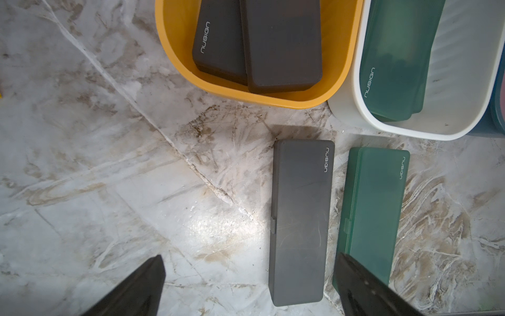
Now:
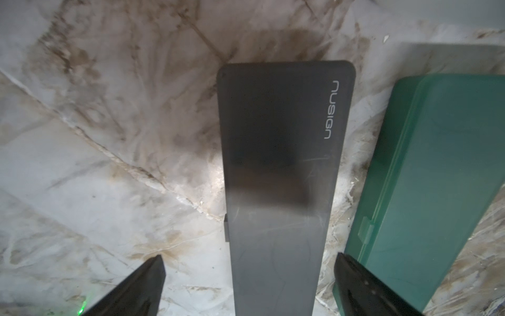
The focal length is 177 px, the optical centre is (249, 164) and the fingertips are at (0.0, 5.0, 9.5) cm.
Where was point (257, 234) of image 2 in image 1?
[292, 227]
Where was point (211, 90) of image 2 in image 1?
[267, 148]
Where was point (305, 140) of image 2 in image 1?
[316, 172]
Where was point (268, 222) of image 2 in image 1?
[298, 218]
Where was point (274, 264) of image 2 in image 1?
[300, 252]
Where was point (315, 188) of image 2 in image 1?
[322, 199]
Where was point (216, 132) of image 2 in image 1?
[267, 169]
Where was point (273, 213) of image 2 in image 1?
[301, 213]
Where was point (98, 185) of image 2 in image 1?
[192, 200]
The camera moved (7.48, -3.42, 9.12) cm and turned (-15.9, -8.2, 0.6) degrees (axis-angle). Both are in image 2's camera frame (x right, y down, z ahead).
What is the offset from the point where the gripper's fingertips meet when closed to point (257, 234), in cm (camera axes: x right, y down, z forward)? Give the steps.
In image 1: (292, 227)
Lens distortion: small
Without the rotation = (292, 227) rotated by (15.9, 8.2, -0.6) degrees = (317, 176)
Disparity in x = 317 - 257 = 60 px
Pixels from centre = 317 - 249 = 68 px
Depth = (focal length * move right - pixels from centre * move ahead) / disparity = (177 * 7.48 - 68 * 9.12) / 60 = (1323.96 - 620.16) / 60 = 703.8 / 60 = 11.7 cm
Right of the camera: about 0.5 cm
Down from the camera: about 4.3 cm
Offset = (right, down, depth) - fingertips = (0.5, 4.3, 11.7) - (0.0, 5.0, 9.5) = (0.5, -0.7, 2.2) cm
Would the fingertips close on that exact spot? no
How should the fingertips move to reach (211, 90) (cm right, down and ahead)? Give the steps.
In image 1: (267, 148)
Lens distortion: small
Without the rotation = (267, 148) rotated by (15.9, 8.2, -0.6) degrees = (295, 94)
Disparity in x = 295 - 211 = 84 px
Pixels from centre = 295 - 249 = 46 px
Depth = (focal length * move right - pixels from centre * move ahead) / disparity = (177 * 7.48 - 46 * 9.12) / 84 = (1323.96 - 419.52) / 84 = 904.44 / 84 = 10.8 cm
Right of the camera: about -2.3 cm
Down from the camera: about -4.2 cm
Offset = (right, down, depth) - fingertips = (-2.3, -4.2, 10.8) - (0.0, 5.0, 9.5) = (-2.3, -9.2, 1.3) cm
Would the fingertips close on that exact spot? no
